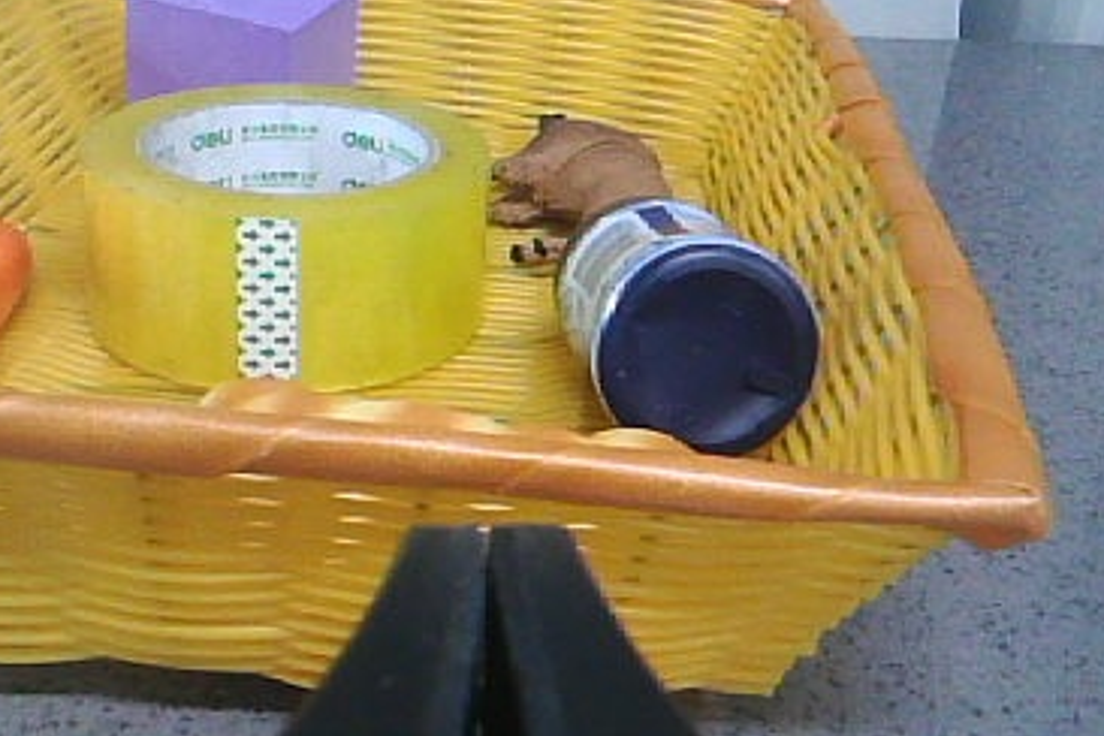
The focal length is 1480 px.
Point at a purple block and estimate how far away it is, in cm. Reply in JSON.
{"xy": [239, 28], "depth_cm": 47.7}
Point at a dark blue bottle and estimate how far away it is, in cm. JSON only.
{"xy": [692, 342], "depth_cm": 31.3}
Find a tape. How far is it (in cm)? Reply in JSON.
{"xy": [288, 230], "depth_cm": 35.3}
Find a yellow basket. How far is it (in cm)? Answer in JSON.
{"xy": [797, 70], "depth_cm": 50.1}
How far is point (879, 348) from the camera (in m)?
0.304
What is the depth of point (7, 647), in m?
0.271
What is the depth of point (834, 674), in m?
0.296
